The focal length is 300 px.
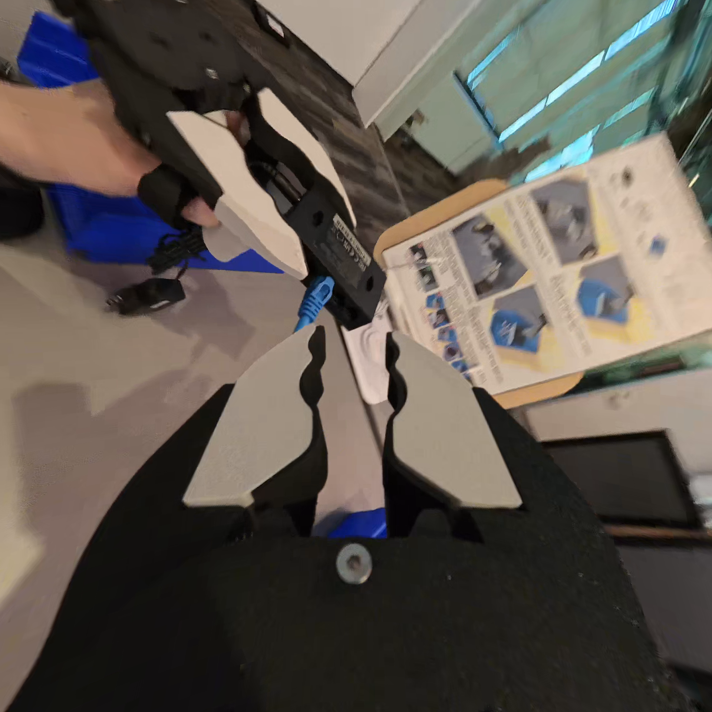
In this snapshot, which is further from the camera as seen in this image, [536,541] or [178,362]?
[178,362]

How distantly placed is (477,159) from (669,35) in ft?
8.049

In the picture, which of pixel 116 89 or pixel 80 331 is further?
pixel 80 331

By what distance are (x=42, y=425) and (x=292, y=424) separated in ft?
1.064

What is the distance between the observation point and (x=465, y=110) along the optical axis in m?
3.746

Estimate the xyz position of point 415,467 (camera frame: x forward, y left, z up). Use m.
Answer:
(0.068, -0.014, -0.026)

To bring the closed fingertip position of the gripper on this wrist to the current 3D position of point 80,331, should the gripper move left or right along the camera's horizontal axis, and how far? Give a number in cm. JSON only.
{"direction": "left", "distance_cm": 28.1}

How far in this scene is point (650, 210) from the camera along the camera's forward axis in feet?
1.400

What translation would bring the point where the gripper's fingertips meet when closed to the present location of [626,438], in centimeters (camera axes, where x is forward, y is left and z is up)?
(69.6, -76.1, -24.1)

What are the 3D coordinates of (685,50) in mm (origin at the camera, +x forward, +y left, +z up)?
(3851, -4253, 3933)

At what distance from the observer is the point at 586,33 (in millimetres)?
3384

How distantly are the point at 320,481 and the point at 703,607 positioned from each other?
0.959m

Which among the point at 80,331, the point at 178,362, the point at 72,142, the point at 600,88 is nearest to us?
the point at 72,142

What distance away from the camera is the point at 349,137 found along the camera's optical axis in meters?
2.635

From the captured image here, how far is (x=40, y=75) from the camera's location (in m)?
0.310

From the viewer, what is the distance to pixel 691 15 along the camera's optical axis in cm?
341.7

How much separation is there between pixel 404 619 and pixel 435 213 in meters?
0.535

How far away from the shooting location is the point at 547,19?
3079 mm

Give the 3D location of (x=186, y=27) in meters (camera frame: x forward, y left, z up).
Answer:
(0.150, 0.085, 0.164)

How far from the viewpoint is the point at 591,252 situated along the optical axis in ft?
1.404

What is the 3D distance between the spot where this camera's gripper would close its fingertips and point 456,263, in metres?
0.396

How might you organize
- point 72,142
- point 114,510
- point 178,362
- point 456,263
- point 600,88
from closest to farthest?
point 114,510 < point 72,142 < point 178,362 < point 456,263 < point 600,88

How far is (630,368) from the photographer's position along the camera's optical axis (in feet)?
12.281

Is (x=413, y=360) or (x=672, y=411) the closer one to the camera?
(x=413, y=360)

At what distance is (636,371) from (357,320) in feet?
15.654

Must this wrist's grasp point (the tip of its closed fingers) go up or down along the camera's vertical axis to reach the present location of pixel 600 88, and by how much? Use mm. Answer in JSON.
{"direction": "up", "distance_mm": 3819}

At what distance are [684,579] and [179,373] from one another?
3.274 ft
